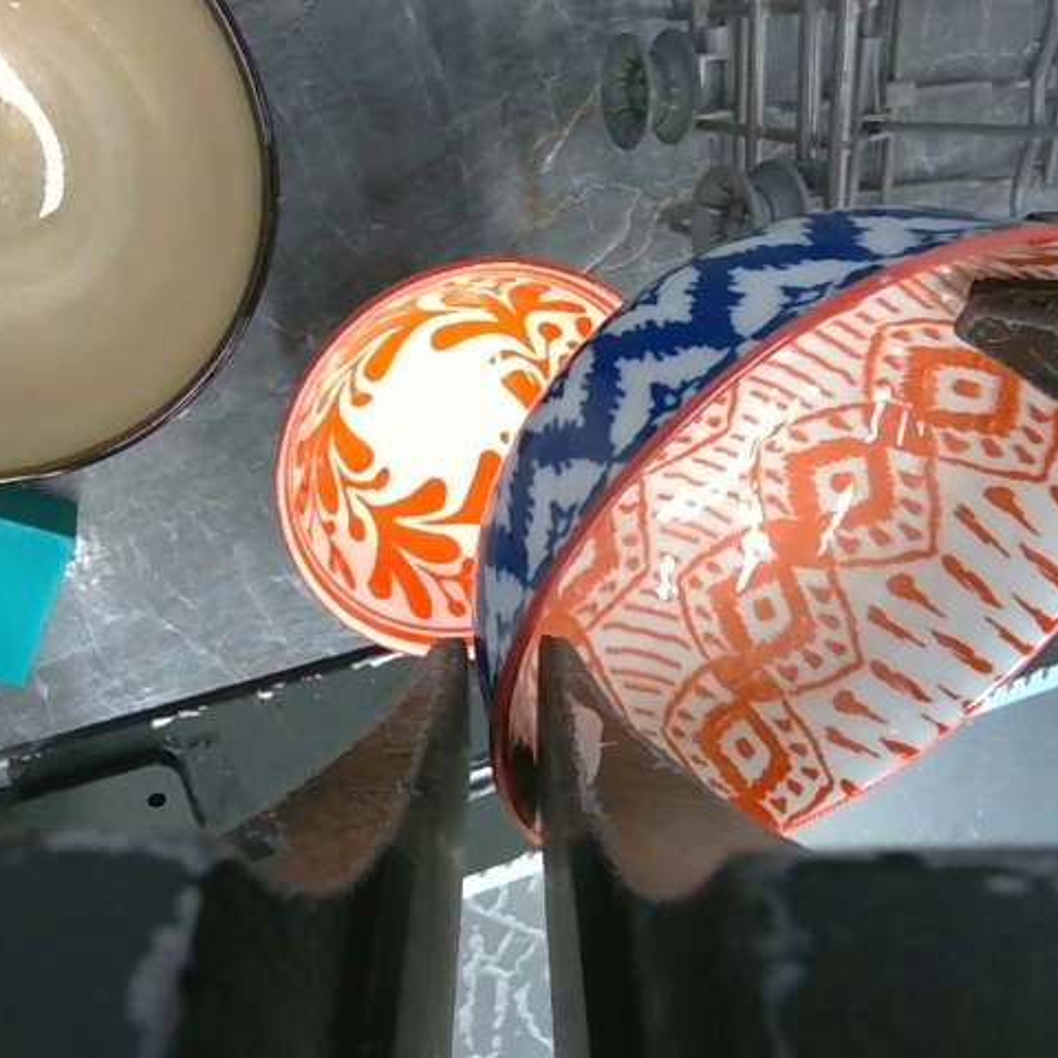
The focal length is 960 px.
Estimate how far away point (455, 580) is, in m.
0.279
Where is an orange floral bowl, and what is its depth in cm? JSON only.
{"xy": [397, 541], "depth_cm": 29.2}
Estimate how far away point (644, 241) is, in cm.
30.6
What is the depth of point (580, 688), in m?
0.115
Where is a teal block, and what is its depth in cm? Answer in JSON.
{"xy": [20, 549], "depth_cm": 25.8}
